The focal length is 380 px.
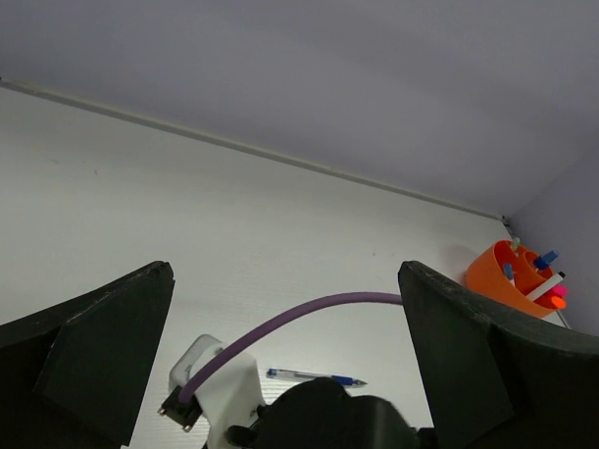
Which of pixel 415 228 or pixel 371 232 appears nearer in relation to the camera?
pixel 371 232

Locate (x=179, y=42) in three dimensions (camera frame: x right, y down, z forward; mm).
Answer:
(-185, -282, 591)

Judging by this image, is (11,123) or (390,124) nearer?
(11,123)

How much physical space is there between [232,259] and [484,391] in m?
0.48

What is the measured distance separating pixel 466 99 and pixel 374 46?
0.746 ft

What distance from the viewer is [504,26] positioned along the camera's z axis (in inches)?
24.94

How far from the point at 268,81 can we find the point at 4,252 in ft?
1.50

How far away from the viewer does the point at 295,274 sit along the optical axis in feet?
1.88

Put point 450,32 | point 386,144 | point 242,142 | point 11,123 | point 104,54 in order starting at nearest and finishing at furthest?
point 11,123 → point 104,54 → point 450,32 → point 242,142 → point 386,144

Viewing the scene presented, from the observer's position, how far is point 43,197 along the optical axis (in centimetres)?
48.0

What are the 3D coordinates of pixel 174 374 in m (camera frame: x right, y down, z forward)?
(-0.078, 0.094, 0.239)

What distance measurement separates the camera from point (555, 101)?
76.0 cm

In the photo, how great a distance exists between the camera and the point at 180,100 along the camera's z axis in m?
0.66

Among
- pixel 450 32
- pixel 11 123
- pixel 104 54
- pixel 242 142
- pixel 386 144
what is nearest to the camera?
pixel 11 123

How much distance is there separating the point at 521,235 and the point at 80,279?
3.304ft

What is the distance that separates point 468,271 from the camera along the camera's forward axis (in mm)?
729

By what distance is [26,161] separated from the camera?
50.4 cm

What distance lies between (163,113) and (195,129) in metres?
0.06

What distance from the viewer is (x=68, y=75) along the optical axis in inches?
23.91

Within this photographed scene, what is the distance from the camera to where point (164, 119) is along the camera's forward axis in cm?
68.4

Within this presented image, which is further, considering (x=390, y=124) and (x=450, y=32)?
(x=390, y=124)

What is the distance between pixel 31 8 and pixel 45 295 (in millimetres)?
412

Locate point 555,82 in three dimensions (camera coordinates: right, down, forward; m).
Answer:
(0.490, -0.271, 0.726)
